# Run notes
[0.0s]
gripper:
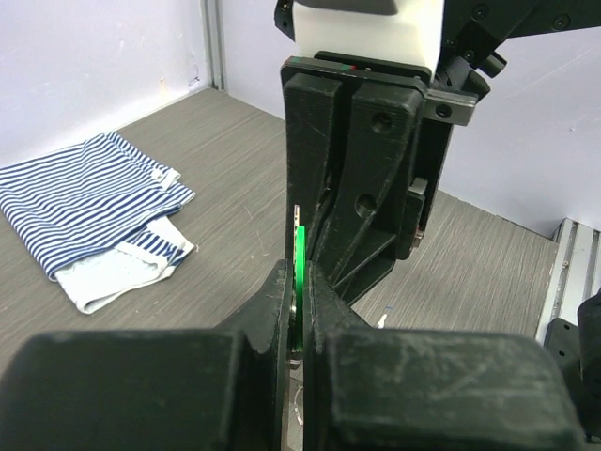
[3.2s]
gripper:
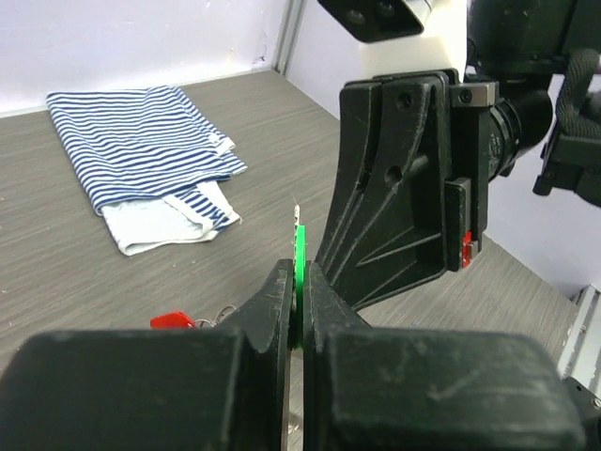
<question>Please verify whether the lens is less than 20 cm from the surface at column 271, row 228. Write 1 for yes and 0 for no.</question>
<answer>0</answer>
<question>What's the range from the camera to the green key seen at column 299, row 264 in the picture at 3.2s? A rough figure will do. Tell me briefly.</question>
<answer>Somewhere near 12 cm.</answer>
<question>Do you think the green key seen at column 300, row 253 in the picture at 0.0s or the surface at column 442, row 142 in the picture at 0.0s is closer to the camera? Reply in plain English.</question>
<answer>Going with the green key seen at column 300, row 253 in the picture at 0.0s.</answer>
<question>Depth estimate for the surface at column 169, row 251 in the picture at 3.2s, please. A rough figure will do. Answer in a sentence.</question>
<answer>It's 42 cm away.</answer>
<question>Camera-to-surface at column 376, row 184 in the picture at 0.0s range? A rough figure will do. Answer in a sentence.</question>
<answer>The surface at column 376, row 184 in the picture at 0.0s sits about 14 cm away.</answer>
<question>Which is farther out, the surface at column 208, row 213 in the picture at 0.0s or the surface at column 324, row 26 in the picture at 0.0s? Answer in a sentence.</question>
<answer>The farther one is the surface at column 208, row 213 in the picture at 0.0s.</answer>
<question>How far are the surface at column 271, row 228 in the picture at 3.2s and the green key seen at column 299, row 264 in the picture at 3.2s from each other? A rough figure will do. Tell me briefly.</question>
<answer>About 36 cm.</answer>
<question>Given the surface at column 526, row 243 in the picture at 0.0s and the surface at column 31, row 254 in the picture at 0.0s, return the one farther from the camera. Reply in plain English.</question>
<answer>Farther: the surface at column 526, row 243 in the picture at 0.0s</answer>
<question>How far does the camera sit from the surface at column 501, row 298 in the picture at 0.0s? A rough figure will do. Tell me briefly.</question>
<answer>Approximately 46 cm.</answer>
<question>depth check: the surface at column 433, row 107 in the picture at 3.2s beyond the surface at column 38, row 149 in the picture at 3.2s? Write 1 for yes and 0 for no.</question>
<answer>0</answer>
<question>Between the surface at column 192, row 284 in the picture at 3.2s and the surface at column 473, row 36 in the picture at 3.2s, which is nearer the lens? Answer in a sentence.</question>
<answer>The surface at column 473, row 36 in the picture at 3.2s is closest.</answer>
